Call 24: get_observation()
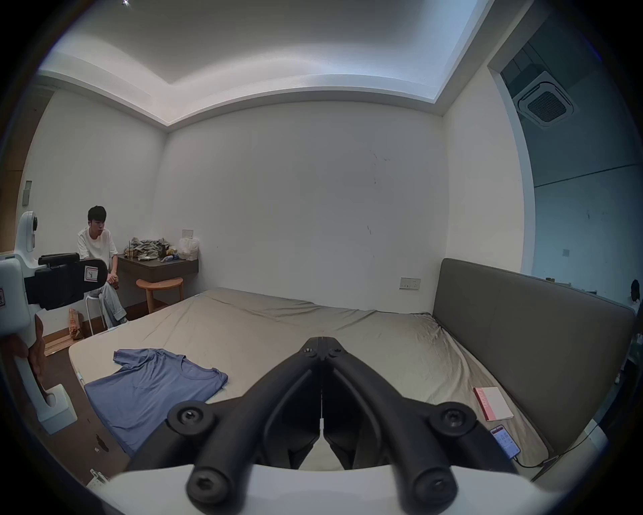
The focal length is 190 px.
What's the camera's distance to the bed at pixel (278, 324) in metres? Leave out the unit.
1.11
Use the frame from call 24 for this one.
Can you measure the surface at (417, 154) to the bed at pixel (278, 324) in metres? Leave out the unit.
1.69
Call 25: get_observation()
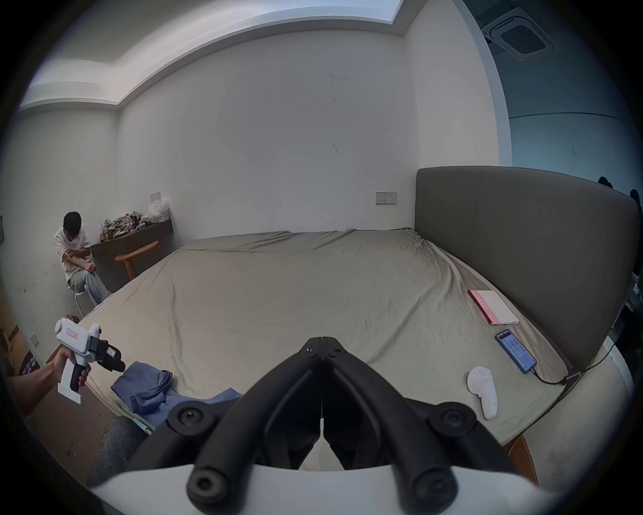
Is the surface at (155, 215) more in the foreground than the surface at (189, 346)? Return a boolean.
False
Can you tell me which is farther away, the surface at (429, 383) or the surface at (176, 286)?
surface at (176, 286)
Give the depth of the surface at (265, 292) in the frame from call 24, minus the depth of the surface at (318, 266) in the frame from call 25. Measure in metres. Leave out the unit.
0.71
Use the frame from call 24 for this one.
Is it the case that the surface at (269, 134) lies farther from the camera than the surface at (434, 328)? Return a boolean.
True
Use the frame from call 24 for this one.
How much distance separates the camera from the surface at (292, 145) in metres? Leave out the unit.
1.47
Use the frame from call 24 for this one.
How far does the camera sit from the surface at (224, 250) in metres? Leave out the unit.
1.64
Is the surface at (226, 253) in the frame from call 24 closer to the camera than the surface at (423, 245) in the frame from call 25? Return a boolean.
False
